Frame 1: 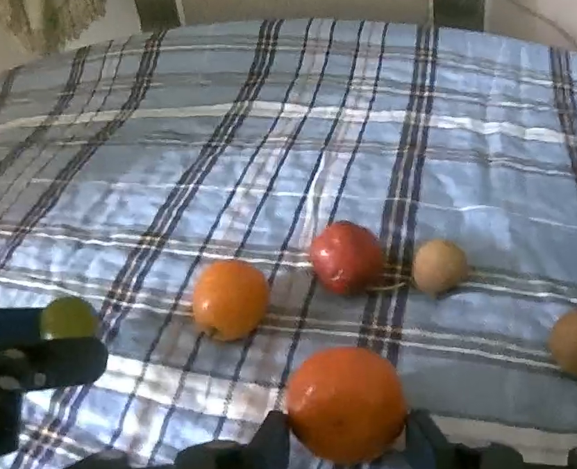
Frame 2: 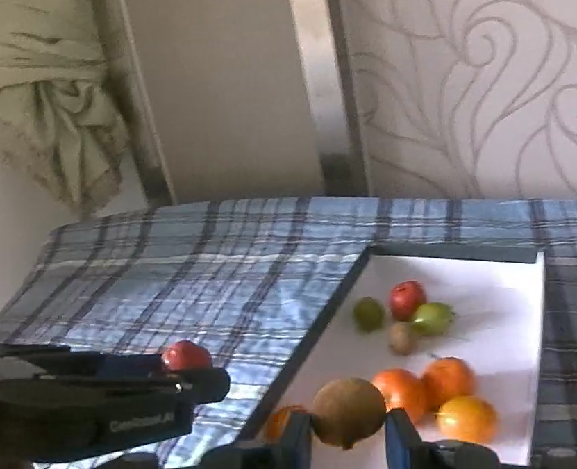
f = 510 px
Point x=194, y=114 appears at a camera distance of 809 mm.
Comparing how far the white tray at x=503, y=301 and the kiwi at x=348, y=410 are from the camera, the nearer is the kiwi.
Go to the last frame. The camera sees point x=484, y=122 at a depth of 700 mm.
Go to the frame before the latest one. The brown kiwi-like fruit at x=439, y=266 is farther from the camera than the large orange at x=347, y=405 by 77 mm.
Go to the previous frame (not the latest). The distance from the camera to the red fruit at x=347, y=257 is 209 mm.
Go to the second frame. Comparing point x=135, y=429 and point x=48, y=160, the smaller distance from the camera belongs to point x=135, y=429.
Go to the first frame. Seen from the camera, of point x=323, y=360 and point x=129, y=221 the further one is point x=129, y=221.
